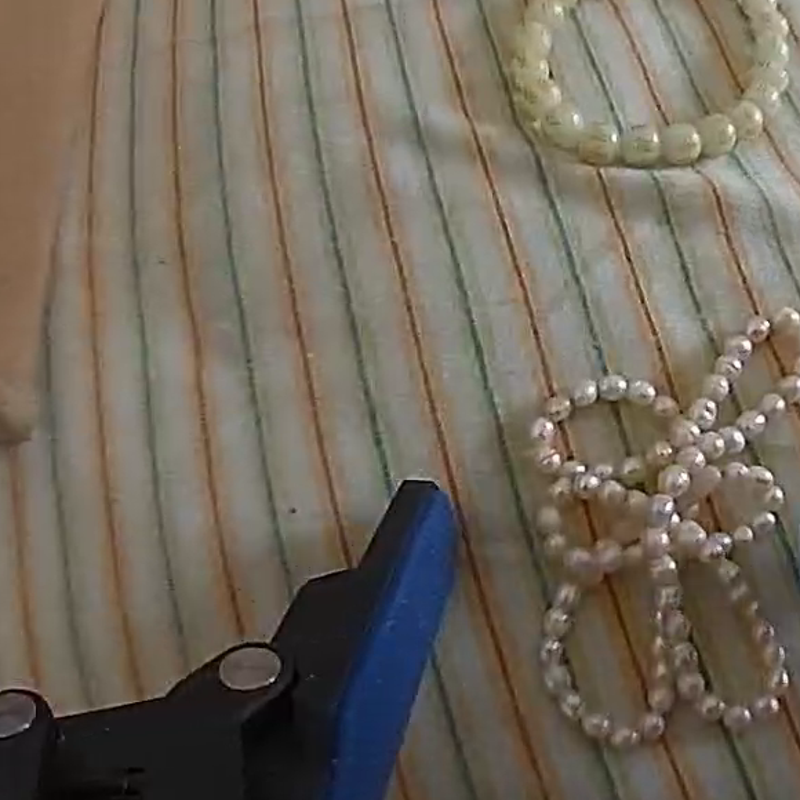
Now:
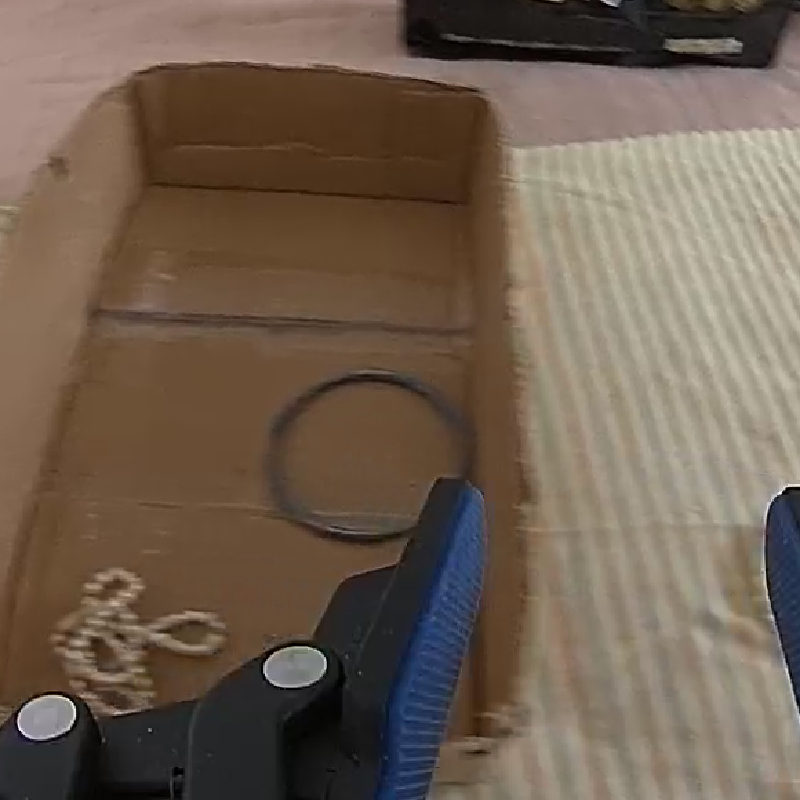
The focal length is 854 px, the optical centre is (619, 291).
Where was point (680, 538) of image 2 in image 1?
[386, 20]
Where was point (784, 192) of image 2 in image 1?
out of view
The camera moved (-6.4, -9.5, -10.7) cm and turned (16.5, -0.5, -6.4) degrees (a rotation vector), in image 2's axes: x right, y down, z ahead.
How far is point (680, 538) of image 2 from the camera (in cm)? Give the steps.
In image 1: (386, 20)
Lens distortion: too large to triangulate
Estimated depth: about 28.2 cm
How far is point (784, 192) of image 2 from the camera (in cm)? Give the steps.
In image 1: out of view, so can't triangulate
Estimated depth: about 42.7 cm
